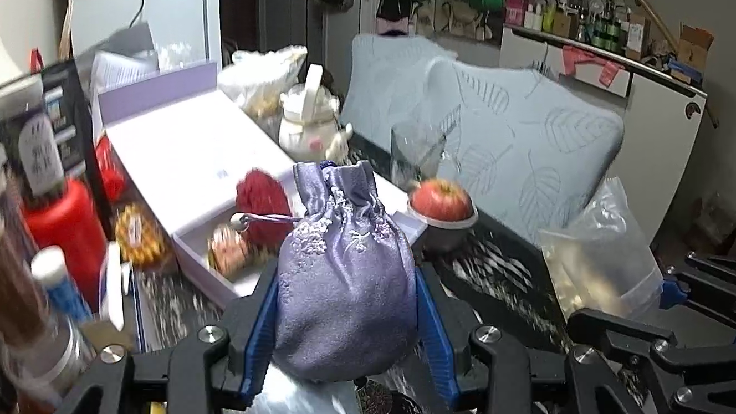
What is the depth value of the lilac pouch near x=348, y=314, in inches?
3.7in or so.
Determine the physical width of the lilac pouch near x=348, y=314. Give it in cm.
Close to 4.4cm.
